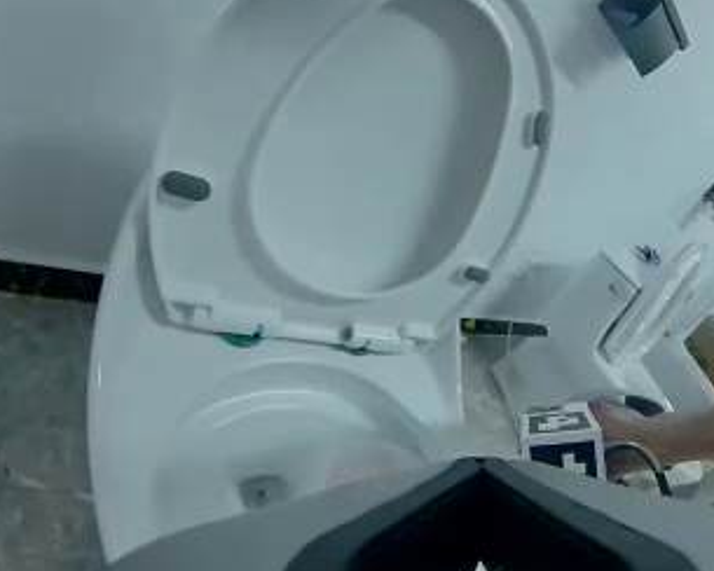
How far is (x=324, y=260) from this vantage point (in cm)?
38.0

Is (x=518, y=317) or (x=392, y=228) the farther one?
(x=518, y=317)

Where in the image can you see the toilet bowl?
(122, 408)

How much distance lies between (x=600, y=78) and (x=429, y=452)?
802 mm

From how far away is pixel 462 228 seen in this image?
37.5cm

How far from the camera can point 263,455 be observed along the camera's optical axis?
47.1 centimetres

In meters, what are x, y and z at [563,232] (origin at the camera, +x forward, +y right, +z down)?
(0.934, 0.610, -0.165)

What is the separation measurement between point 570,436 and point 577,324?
2.655 ft

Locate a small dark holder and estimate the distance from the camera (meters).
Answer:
(642, 24), 0.401 meters

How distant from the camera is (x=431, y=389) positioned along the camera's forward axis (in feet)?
1.500

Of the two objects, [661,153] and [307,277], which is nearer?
[307,277]

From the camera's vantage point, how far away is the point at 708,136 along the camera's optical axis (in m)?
0.713

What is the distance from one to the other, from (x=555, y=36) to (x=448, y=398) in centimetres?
67.0

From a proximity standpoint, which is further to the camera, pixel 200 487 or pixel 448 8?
pixel 200 487

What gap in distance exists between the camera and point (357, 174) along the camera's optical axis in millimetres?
346

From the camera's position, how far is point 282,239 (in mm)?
342

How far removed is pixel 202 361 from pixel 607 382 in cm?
94.2

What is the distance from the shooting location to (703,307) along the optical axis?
115.0 centimetres

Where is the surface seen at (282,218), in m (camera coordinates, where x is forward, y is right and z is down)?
(0.337, -0.070, -0.061)
